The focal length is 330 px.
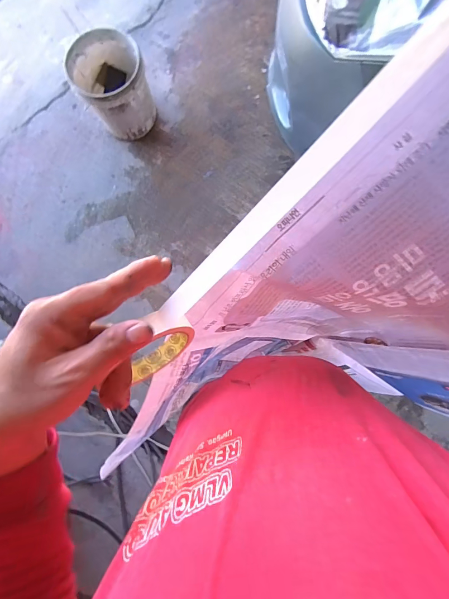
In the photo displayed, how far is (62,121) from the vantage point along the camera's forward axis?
63.08 inches

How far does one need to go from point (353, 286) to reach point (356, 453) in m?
0.135

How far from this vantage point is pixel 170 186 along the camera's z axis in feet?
5.020

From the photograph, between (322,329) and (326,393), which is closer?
(326,393)

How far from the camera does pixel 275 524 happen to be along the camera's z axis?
0.677 ft

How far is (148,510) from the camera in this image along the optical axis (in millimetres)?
271

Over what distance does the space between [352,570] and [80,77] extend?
1757 mm

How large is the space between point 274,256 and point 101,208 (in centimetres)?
143.3

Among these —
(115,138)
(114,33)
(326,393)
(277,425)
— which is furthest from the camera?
(115,138)

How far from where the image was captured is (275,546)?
19.3 centimetres

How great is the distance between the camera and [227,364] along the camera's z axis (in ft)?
1.658

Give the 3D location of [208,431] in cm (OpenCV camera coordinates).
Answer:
(-1.6, 12.9, 32.3)

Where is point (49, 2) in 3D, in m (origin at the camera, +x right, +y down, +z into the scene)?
(-0.976, -1.660, 1.844)

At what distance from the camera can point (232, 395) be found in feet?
1.221

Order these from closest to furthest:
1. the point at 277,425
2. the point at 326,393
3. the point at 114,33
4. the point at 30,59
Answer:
the point at 277,425 < the point at 326,393 < the point at 114,33 < the point at 30,59

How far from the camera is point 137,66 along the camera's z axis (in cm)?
127.0

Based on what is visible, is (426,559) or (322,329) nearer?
(426,559)

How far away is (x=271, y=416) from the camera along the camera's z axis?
1.037 ft

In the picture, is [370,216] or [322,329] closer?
[370,216]

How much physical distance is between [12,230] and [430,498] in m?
1.786

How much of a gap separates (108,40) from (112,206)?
0.662 m

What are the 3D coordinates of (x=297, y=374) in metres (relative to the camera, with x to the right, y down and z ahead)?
(0.086, 0.088, 0.386)

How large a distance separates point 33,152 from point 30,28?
31.98 inches
